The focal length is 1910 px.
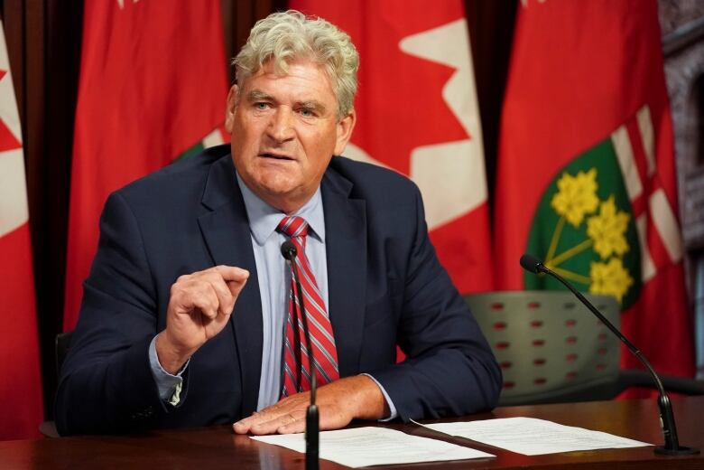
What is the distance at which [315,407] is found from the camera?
277 centimetres

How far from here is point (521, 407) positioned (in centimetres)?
434

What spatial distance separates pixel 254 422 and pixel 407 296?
4.57 ft

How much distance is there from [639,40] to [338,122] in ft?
7.34

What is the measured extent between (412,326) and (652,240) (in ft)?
7.21

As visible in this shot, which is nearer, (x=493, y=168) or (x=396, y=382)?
(x=396, y=382)

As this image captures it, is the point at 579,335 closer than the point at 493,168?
Yes

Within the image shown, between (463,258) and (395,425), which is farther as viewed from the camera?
(463,258)

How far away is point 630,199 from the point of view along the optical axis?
22.4 feet

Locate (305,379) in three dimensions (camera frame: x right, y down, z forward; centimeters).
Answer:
(-11, 33, 435)

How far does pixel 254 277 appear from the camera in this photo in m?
4.42

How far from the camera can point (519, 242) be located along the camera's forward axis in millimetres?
6578

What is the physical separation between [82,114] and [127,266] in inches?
47.4

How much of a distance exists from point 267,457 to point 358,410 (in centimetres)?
84

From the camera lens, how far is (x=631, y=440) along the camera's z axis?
3414 millimetres

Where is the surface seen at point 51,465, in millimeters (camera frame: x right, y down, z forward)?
(-465, 356, 2963)

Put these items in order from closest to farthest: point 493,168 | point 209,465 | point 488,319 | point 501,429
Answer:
1. point 209,465
2. point 501,429
3. point 488,319
4. point 493,168

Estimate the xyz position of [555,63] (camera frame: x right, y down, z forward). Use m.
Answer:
(0.70, -0.59, 6.62)

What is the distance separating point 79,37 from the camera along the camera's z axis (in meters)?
5.88

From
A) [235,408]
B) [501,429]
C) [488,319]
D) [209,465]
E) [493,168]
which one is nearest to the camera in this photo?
[209,465]

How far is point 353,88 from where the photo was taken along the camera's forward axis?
16.0 ft

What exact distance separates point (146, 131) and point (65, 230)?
47 cm

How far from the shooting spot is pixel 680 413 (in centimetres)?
411
